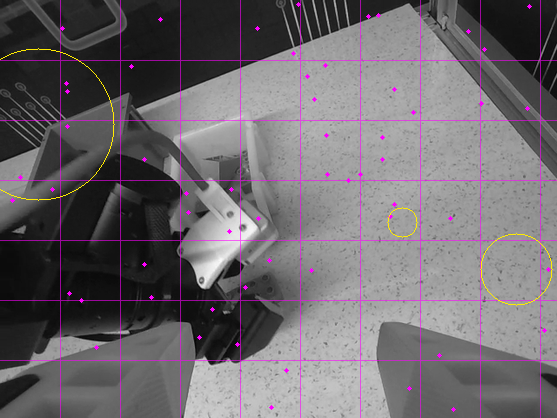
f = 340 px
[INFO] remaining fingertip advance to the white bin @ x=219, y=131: 41.3 cm
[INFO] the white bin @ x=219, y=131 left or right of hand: Left
